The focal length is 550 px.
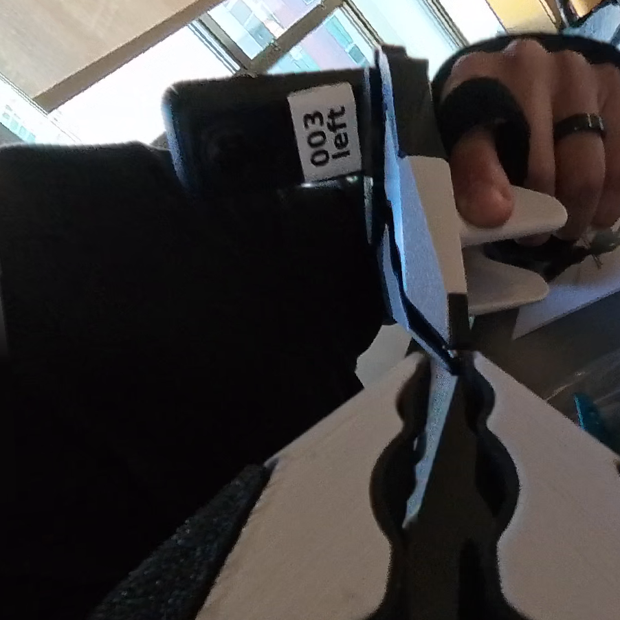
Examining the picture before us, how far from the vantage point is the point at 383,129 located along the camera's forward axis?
22.9 cm

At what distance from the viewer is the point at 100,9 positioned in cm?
227.8

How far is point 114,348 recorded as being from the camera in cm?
34.4

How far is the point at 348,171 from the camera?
0.29 m

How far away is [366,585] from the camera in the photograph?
0.07m

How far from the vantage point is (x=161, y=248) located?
378mm

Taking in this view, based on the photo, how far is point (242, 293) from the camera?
0.39m

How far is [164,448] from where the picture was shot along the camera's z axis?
0.34 meters

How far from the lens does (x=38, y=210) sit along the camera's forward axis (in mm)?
358
